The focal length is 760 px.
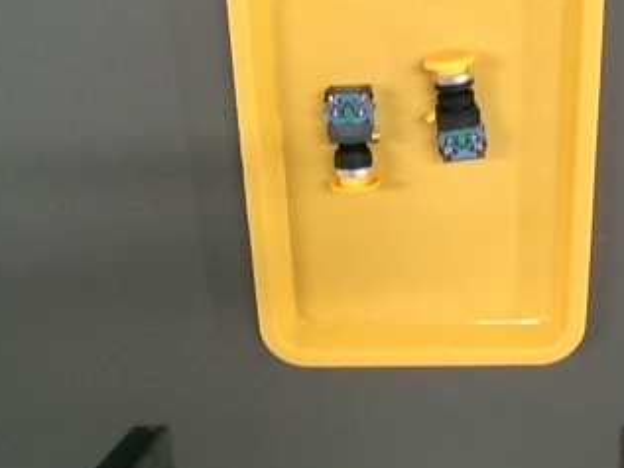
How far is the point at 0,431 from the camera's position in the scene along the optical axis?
0.761 m

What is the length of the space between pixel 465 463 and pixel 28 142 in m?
0.468

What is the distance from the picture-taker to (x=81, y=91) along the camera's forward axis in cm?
62.2

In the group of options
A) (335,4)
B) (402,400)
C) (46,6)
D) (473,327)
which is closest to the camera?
(335,4)

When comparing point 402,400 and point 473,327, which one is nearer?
point 473,327

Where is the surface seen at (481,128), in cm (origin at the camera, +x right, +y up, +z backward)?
(12.6, 7.8, -55.2)

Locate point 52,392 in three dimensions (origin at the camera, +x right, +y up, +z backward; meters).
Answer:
(-0.229, -0.141, -0.737)

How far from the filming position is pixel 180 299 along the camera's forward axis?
68.1cm

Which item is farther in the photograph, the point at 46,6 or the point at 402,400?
the point at 402,400

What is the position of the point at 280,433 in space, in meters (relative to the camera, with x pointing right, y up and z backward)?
(-0.026, -0.181, -0.719)

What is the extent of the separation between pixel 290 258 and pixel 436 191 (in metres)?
0.133

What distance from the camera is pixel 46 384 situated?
2.408 feet

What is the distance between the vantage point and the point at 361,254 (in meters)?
0.637

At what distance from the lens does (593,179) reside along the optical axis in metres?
0.555

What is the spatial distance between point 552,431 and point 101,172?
44.9cm

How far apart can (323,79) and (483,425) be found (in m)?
0.342

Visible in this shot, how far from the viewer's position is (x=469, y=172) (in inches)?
23.38

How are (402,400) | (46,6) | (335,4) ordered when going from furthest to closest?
(402,400)
(46,6)
(335,4)

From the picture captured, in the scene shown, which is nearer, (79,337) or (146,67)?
(146,67)

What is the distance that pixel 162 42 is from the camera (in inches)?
23.45

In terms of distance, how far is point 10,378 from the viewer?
73.7 cm

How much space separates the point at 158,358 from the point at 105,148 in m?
0.194

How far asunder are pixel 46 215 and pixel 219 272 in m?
0.148
